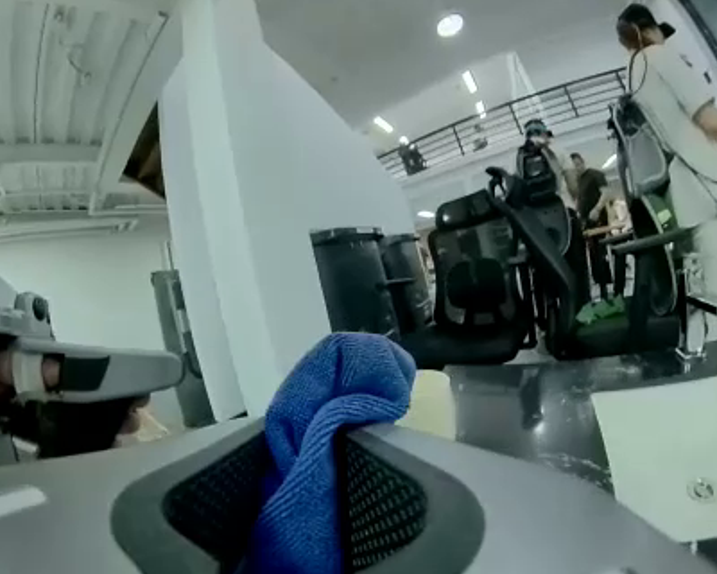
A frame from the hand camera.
Operator: How far into the scene is the spot at <176, 79>, counting from the camera? Reply in plain English.
Robot: The camera's distance to the spot at <176, 79> comes out to 1.21 m.
Operator: distance from the spot at <131, 126> to the spot at <133, 115>? Reply in plain English.
Robot: The distance from the spot at <131, 126> to the spot at <133, 115> is 0.13 m.
Operator: Estimate how far from the lens the spot at <445, 90> is. Reply in plain English.
Robot: The range from the camera to the spot at <445, 90> is 5.55 m.
